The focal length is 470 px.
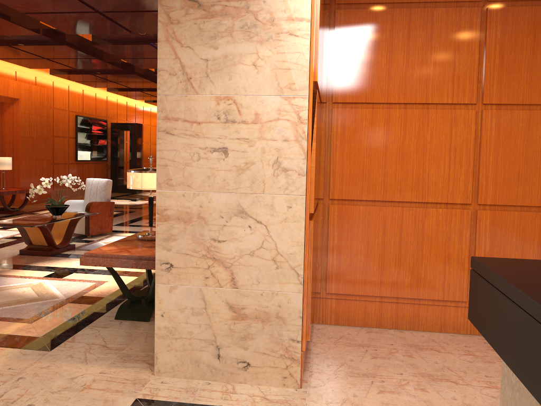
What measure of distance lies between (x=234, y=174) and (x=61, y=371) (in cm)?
173

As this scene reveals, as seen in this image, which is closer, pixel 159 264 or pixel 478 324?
pixel 478 324

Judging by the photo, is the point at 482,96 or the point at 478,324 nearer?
the point at 478,324

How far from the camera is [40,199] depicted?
42.1 ft

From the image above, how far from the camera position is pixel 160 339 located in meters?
3.00

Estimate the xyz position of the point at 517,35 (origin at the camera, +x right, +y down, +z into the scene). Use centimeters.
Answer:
(193, -116, 365)

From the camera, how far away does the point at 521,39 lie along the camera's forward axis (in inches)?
144

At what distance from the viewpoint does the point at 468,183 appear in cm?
376

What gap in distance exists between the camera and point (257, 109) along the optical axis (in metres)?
2.83

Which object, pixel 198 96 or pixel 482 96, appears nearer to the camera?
pixel 198 96

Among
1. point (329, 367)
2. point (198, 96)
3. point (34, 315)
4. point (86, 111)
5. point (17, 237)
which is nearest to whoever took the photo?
point (198, 96)

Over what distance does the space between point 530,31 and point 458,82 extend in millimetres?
646

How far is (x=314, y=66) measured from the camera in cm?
282

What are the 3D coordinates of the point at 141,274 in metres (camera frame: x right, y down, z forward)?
(-1.53, 1.07, 5.54)

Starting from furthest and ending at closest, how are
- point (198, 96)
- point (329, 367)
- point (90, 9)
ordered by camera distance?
point (90, 9) > point (329, 367) > point (198, 96)

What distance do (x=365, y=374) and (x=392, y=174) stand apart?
1570 millimetres

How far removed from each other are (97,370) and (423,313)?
8.38 feet

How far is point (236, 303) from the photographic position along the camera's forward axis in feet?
9.57

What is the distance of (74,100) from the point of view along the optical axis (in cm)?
1459

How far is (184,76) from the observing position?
9.45 feet

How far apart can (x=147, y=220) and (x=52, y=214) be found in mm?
3223

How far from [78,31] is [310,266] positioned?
6122 millimetres

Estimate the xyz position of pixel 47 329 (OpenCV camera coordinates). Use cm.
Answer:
(-179, 117, 376)
